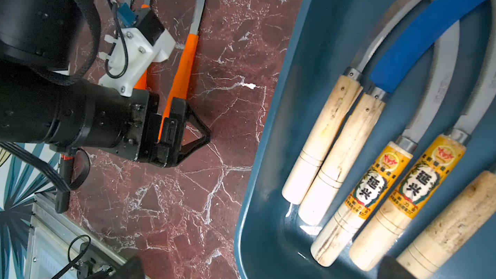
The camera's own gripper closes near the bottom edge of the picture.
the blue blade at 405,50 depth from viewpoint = 20.1 cm
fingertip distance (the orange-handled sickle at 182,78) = 27.3 cm
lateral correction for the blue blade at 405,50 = right
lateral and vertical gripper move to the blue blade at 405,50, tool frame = right by 12.4 cm / up by 5.9 cm
